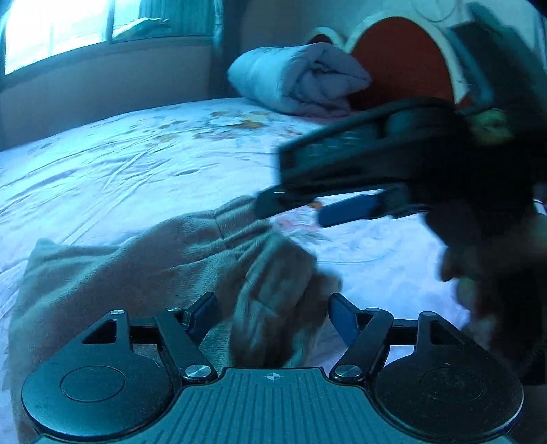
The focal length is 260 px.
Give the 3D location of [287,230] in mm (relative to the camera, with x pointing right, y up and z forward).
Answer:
(21, 7, 358)

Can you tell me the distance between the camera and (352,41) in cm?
103.1

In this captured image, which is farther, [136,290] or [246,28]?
[246,28]

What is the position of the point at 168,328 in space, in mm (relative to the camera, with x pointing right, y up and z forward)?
(-37, -33, 81)

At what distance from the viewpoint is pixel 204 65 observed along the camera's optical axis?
1.47m

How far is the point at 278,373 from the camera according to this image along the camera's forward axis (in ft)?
0.20

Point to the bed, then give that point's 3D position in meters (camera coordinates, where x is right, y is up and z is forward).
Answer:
[136, 164], at (-0.309, 0.163, 0.506)

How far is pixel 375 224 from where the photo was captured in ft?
1.27

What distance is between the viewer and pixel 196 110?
98.2 cm

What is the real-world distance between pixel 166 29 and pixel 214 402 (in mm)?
2204

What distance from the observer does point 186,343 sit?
0.07 metres

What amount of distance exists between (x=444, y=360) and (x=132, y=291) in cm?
19.8

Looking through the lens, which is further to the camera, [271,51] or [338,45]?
[338,45]

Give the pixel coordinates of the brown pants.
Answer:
(143, 269)

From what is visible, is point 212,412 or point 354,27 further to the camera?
point 354,27

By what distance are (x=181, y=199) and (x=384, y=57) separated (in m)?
1.26

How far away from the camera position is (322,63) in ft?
2.88

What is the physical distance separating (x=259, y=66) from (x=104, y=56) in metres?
1.08

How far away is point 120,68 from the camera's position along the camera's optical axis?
1.15 m
